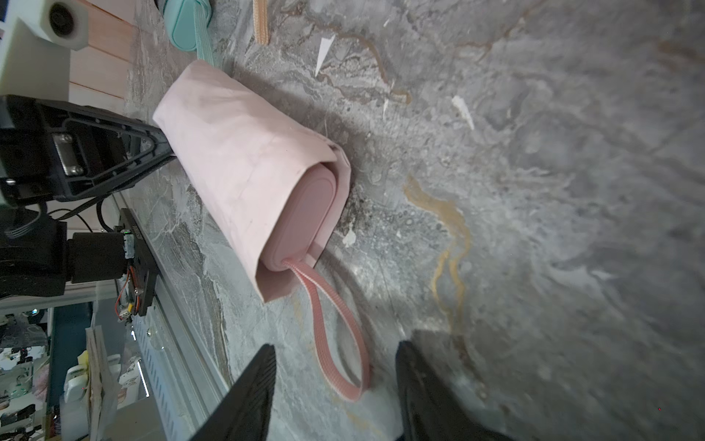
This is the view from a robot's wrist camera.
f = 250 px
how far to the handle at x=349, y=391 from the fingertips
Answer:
approximately 28 millimeters
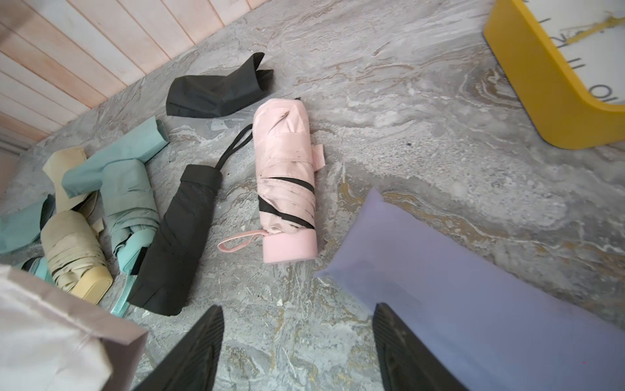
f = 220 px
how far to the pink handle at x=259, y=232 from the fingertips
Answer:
approximately 124 millimeters
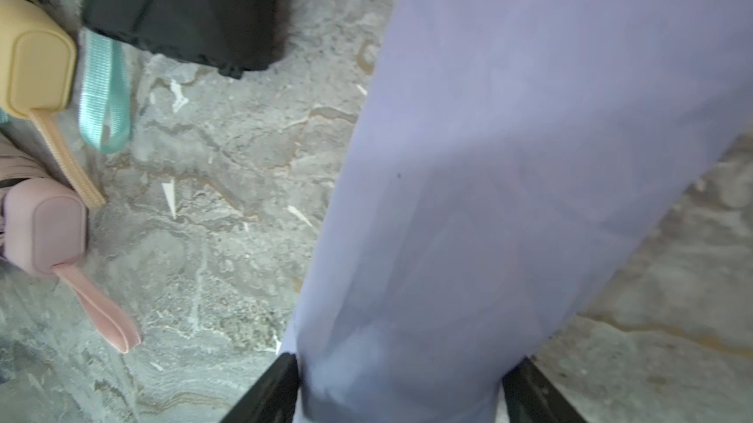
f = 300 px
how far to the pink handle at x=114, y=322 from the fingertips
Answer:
approximately 199 millimeters
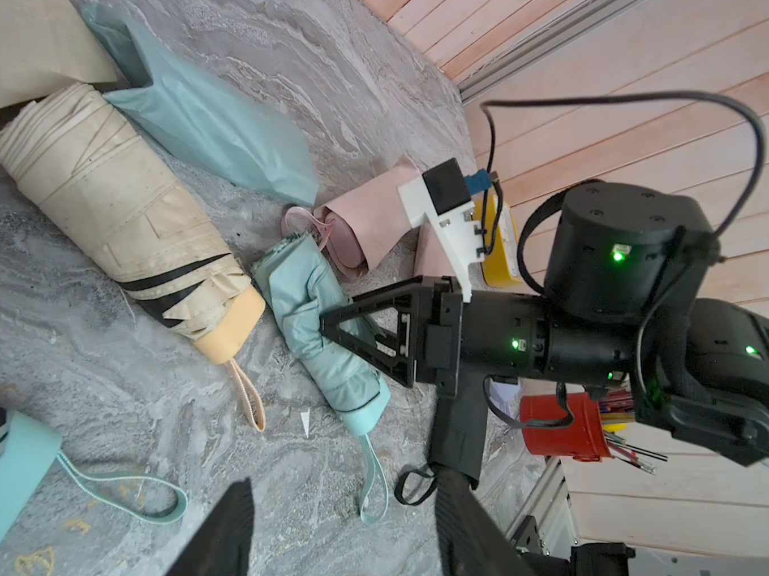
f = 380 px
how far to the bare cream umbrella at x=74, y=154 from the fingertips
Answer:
approximately 182 millimeters
